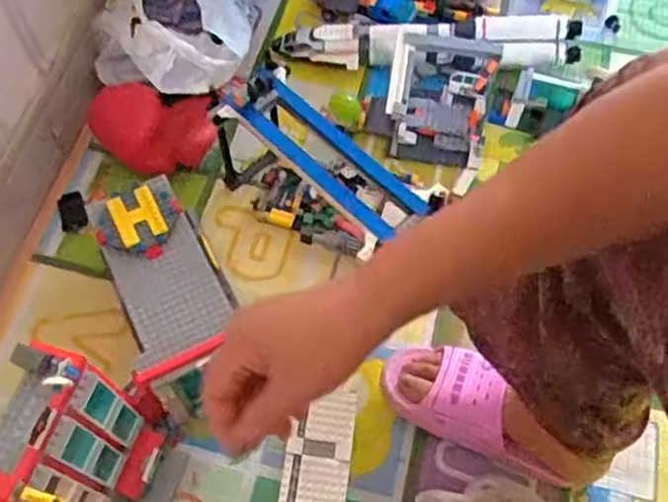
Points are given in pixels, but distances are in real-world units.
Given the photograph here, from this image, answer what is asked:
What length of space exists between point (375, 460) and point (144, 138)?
0.470 meters

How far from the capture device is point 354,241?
85.9 centimetres

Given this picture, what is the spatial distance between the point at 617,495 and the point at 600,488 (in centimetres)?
1.8

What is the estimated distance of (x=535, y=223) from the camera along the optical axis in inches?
14.68

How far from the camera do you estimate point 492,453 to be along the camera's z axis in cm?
75.5

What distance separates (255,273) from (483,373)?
296 mm

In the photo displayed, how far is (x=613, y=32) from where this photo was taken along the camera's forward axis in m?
1.077

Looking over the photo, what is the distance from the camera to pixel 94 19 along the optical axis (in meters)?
0.929

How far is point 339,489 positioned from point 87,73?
2.070 feet

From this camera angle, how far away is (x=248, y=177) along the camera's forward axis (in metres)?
0.951

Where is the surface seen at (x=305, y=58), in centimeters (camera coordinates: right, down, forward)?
(-4.0, -27.6, 101.0)

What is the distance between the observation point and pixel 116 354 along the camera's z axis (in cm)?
81.5

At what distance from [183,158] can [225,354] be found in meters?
0.501

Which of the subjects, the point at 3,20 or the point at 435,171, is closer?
the point at 3,20

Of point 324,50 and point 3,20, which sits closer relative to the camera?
point 3,20

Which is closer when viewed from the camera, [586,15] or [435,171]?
[435,171]

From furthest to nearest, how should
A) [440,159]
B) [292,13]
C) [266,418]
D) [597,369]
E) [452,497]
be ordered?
[292,13] > [440,159] > [452,497] > [597,369] > [266,418]

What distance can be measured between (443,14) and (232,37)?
35.4 centimetres

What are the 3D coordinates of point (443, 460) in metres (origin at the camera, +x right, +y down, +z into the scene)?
(0.119, 0.228, 0.764)

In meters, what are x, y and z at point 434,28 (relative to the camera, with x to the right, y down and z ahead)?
(0.136, -0.303, 0.955)

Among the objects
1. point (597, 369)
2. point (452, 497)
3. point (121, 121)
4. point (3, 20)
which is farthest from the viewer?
point (121, 121)

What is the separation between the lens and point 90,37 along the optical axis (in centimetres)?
92.6

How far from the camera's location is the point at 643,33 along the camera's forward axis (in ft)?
3.546
